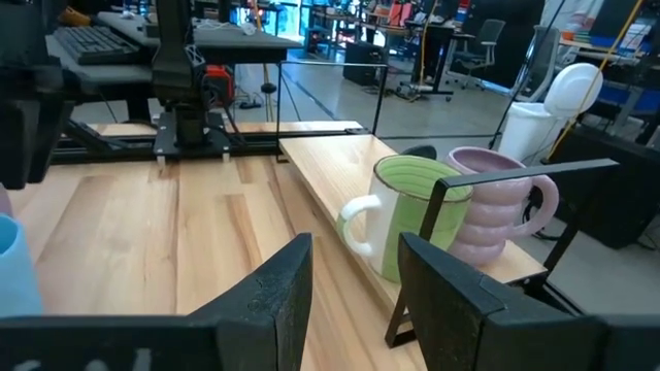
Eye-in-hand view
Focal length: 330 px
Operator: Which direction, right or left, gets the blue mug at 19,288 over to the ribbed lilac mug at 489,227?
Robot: right
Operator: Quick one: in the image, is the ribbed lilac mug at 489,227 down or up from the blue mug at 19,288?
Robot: up
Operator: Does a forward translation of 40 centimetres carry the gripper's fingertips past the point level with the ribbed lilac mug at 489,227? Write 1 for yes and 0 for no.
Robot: 1
